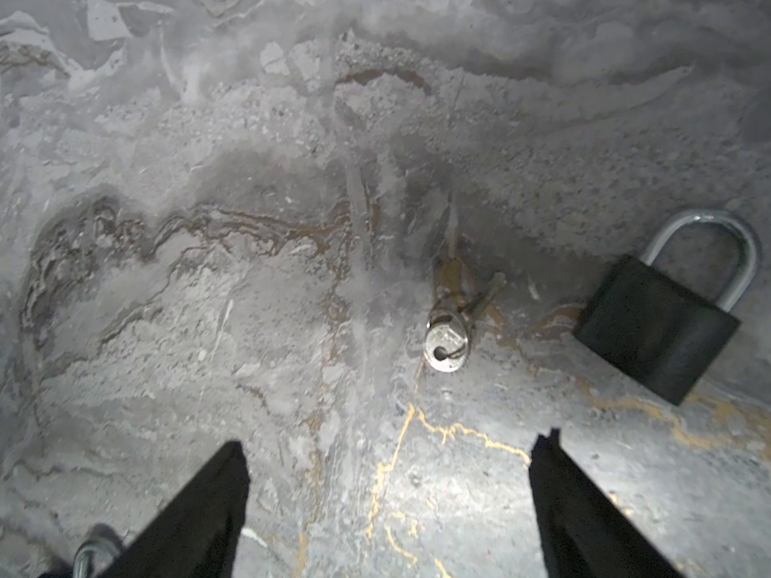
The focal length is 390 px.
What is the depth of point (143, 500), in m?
0.20
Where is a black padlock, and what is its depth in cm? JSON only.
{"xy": [659, 323], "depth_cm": 10.8}
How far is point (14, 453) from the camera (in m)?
0.24
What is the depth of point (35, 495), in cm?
23.0
